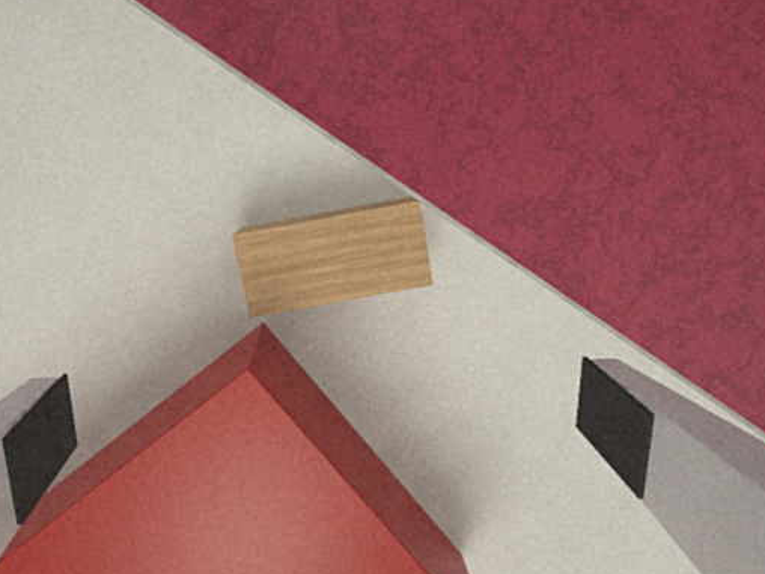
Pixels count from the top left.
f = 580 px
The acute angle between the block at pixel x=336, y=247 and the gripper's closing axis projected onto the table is 9 deg.
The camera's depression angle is 76 deg.
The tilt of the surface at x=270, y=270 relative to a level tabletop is 0 deg.
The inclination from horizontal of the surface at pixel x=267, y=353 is 90 deg.
